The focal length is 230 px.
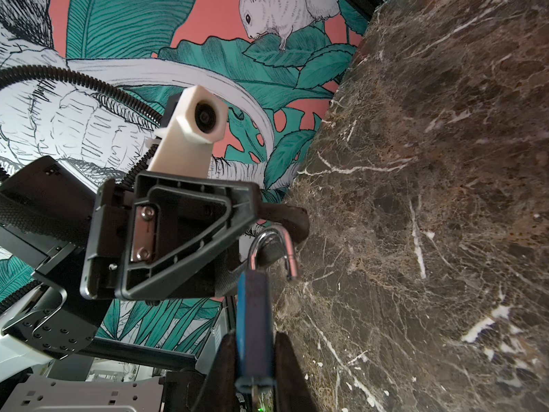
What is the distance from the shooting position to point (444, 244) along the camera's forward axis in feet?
0.77

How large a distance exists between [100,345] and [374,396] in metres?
0.70

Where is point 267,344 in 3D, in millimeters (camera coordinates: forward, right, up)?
(75, -3, -43)

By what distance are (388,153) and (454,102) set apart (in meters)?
0.08

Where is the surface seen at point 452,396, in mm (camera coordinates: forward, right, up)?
(188, 136, -138)

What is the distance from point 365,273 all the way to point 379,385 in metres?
0.11

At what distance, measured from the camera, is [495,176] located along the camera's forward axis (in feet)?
0.73

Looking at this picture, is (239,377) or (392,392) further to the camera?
(392,392)

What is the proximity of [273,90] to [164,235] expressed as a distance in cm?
51.0

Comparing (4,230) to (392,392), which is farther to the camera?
(392,392)

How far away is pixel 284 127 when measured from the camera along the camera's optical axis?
0.58 meters

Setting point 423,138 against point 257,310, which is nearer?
point 257,310

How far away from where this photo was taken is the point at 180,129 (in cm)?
16.2

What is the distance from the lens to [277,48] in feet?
1.74

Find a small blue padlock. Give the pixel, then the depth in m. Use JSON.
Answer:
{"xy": [253, 321], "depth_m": 0.078}

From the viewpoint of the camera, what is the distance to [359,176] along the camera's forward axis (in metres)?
0.37

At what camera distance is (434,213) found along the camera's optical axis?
25.4 centimetres

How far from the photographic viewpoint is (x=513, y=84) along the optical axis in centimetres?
24.0
